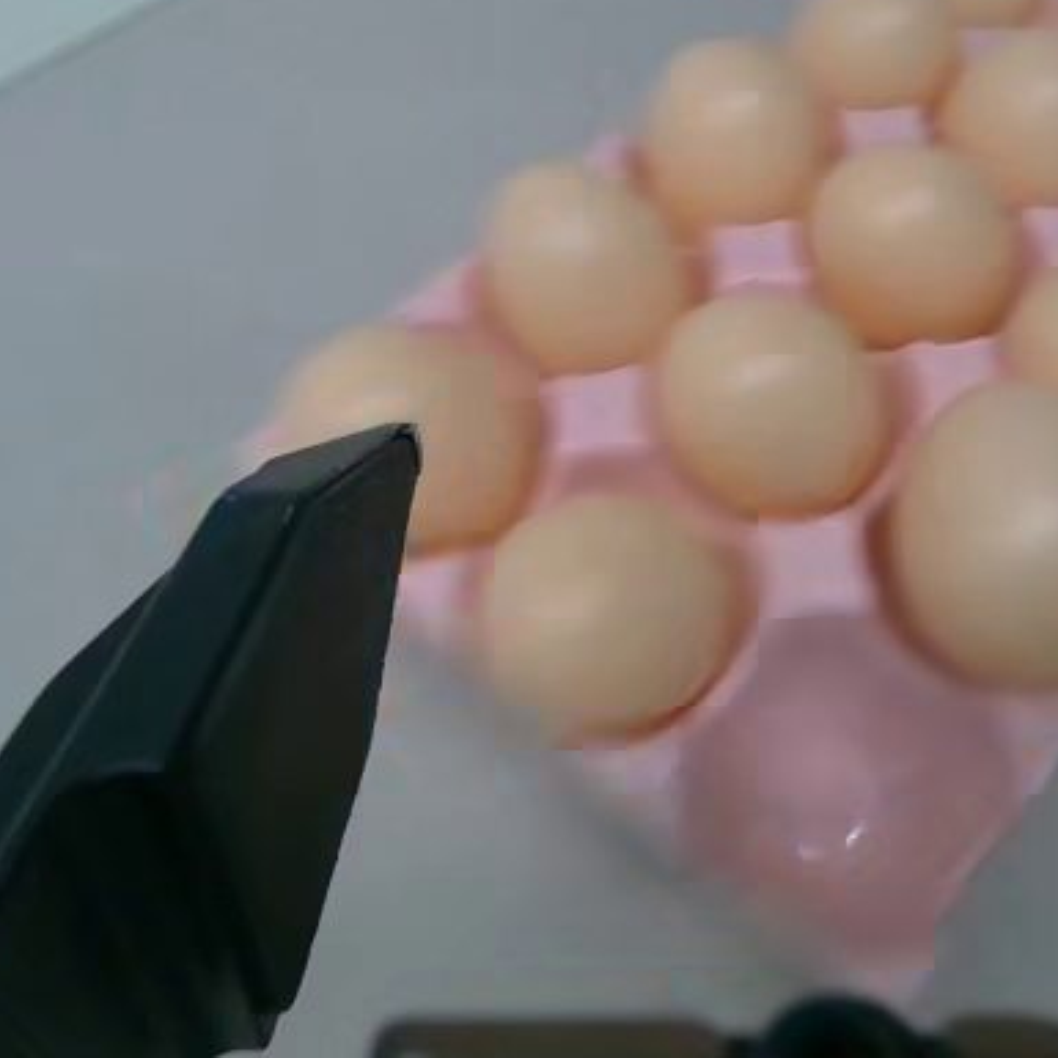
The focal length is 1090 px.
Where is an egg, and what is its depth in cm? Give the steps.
Pixel: (910, 240)
Edges: (903, 147), (925, 338)
Apparent size = sqrt((925 - 903)^2 + (338 - 147)^2) = 192 px
True size ≈ 3.5 cm
Distance = focal length * true size / apparent size = 1090 * 3.5 / 192 = 19.9 cm
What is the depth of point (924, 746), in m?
0.16
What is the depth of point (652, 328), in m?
0.19
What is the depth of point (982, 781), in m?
0.15
